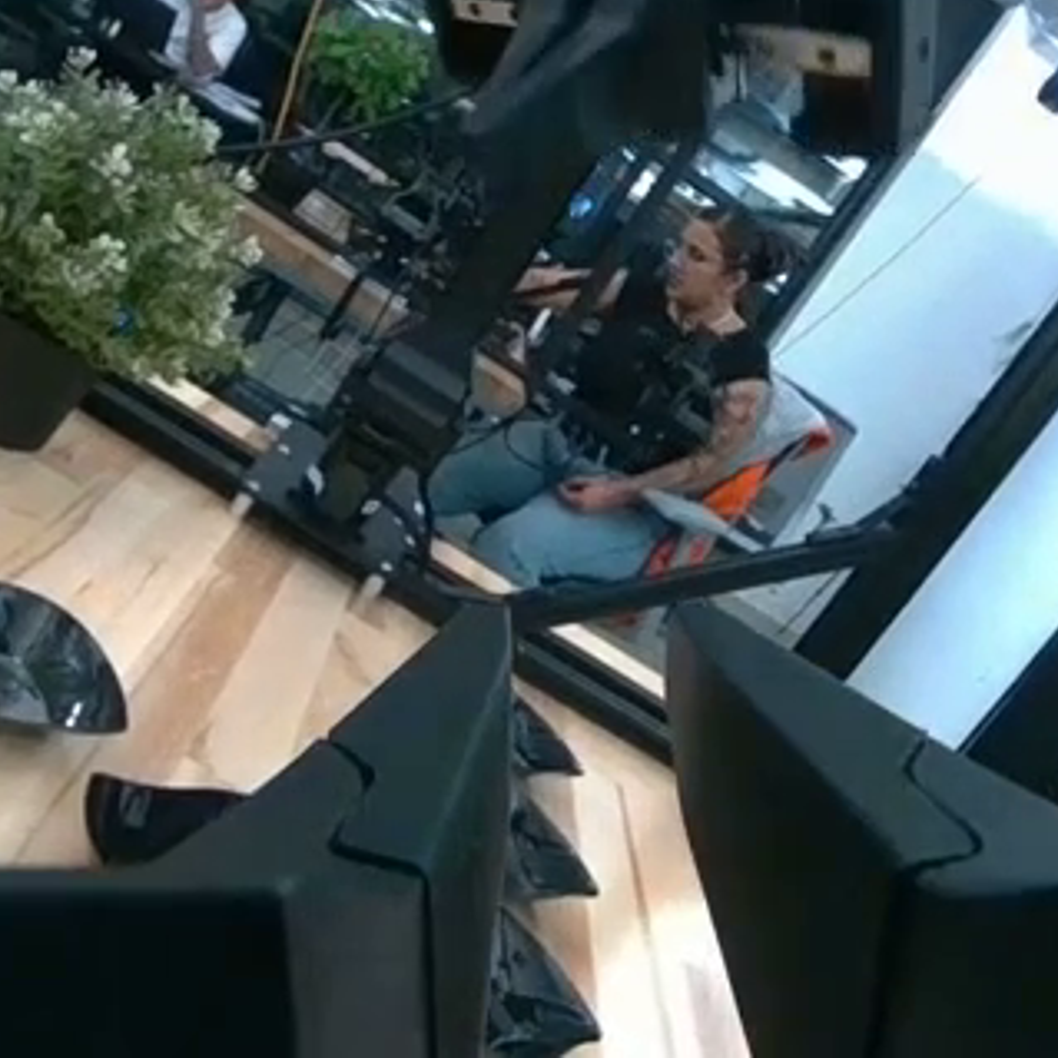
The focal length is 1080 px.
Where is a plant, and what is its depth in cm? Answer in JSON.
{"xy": [104, 250], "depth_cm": 54.4}
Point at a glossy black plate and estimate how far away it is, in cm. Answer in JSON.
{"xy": [140, 814], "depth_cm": 37.4}
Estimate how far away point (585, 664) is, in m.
0.82
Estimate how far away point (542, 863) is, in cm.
52.6
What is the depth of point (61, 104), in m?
0.56
